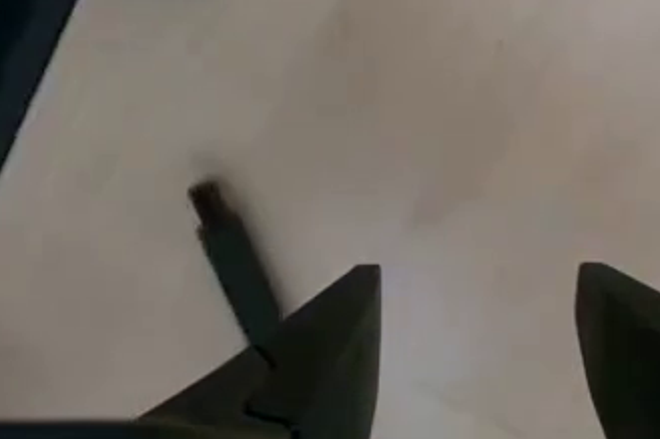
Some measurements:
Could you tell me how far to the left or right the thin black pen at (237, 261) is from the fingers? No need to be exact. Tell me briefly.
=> 2 in to the left.
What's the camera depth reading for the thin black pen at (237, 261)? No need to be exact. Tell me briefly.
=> Close to 6 in.
